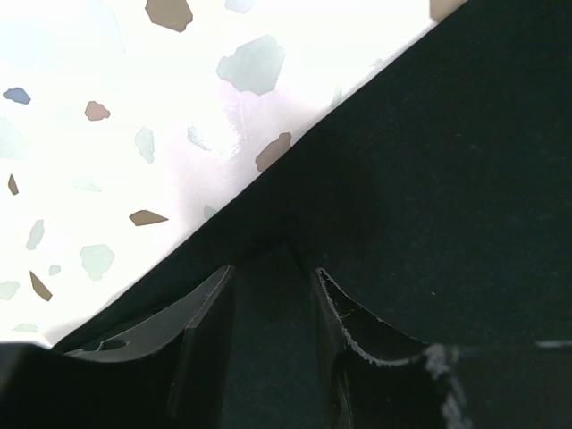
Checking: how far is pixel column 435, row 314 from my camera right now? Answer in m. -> 0.170 m.
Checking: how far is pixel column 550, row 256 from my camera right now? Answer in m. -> 0.157 m.
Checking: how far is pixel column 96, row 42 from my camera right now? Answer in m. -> 0.140 m.
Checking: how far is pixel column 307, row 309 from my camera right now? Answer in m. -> 0.173 m.
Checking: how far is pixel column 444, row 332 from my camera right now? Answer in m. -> 0.173 m.
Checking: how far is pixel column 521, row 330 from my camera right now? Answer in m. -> 0.170 m.
